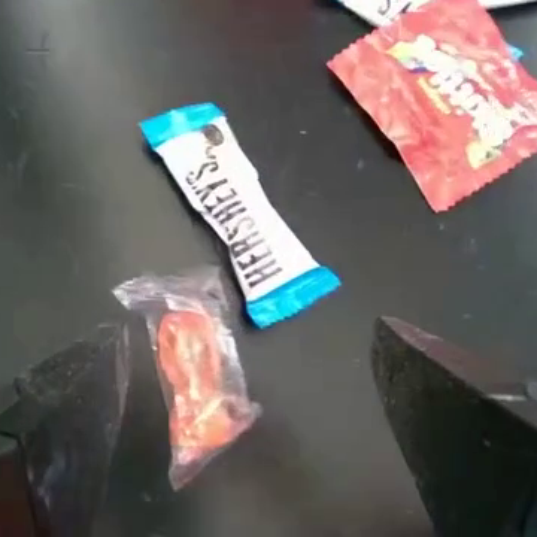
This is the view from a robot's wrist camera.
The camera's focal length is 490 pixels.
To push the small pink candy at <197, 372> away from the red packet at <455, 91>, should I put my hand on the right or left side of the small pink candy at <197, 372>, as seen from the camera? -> right
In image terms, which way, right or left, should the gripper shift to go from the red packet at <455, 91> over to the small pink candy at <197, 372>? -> left
